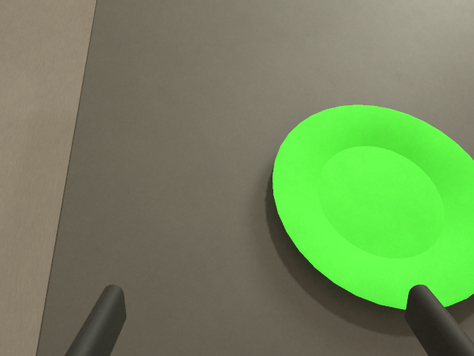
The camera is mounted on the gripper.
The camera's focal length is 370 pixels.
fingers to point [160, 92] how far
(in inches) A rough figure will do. Roughly 12 in.
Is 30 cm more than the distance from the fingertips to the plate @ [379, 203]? Yes.
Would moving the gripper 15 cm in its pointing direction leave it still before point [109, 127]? Yes.
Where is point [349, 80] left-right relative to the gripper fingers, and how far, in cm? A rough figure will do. 12 cm to the right.
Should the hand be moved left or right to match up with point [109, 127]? Left.
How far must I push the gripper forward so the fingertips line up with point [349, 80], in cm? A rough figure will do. Roughly 32 cm.
